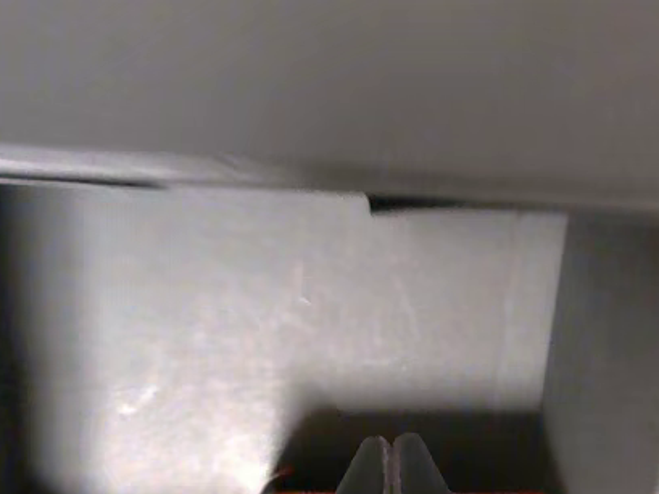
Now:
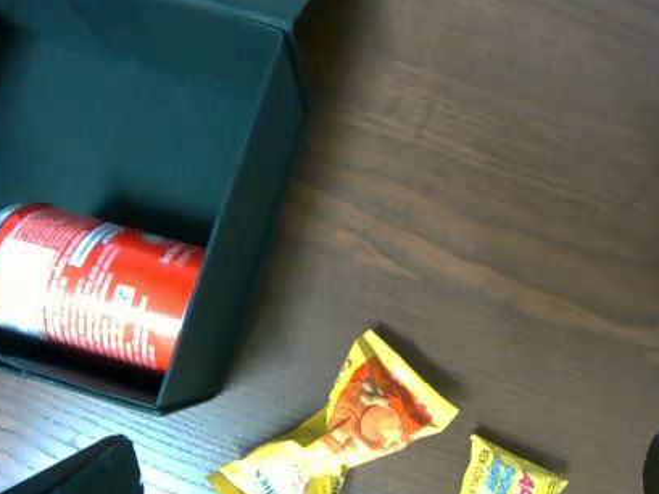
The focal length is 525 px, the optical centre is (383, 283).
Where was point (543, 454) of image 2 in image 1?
out of view
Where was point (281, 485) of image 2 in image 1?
out of view
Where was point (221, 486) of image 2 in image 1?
out of view
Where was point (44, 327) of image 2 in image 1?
out of view
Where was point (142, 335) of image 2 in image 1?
out of view
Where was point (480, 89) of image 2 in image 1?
out of view
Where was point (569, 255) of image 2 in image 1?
out of view
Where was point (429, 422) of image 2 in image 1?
out of view
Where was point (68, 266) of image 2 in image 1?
out of view
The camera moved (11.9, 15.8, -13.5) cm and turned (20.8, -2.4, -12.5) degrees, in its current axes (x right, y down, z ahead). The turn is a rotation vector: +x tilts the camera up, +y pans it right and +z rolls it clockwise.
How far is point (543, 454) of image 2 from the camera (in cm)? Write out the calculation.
In image 1: out of view, so can't triangulate
Estimated depth ~ 29.7 cm
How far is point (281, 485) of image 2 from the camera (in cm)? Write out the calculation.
In image 1: out of view, so can't triangulate
Estimated depth ~ 25.6 cm
